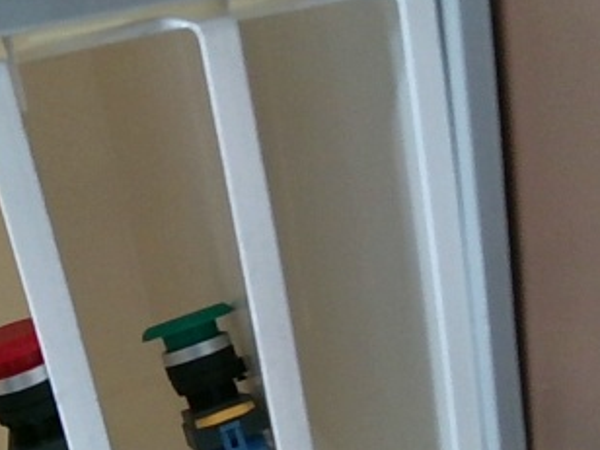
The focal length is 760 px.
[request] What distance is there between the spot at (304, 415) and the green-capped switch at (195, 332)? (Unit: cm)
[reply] 6.5 cm
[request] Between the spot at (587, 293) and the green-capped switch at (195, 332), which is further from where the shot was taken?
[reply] the green-capped switch at (195, 332)
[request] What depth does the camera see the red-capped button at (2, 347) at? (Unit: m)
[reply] 0.251 m
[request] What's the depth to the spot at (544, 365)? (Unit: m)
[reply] 0.269 m
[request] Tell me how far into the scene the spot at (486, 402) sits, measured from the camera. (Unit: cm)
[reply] 28.0 cm
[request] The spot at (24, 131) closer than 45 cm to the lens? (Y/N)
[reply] Y
